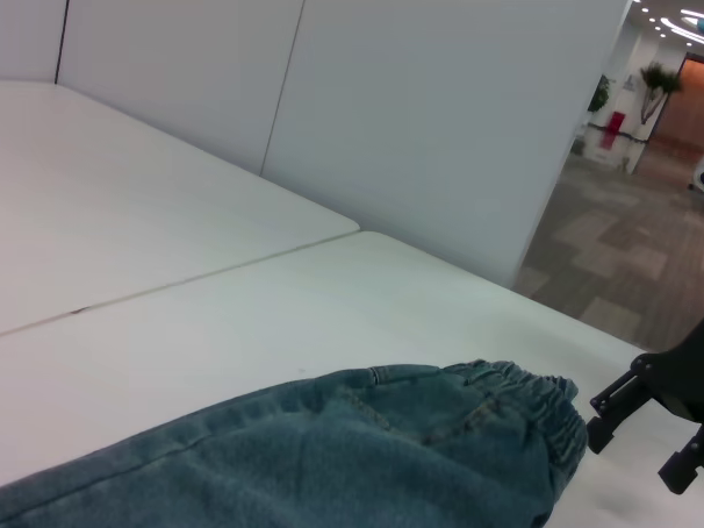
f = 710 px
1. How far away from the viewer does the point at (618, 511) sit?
It's about 18.7 in away.
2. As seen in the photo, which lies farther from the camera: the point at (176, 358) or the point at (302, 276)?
The point at (302, 276), it's more distant.
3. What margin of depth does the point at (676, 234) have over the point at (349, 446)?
About 168.4 in.
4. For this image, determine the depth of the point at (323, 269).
I'd say 28.7 in.
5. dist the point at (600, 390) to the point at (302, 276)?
Best guess: 11.7 in.
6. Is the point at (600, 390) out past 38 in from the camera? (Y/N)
N
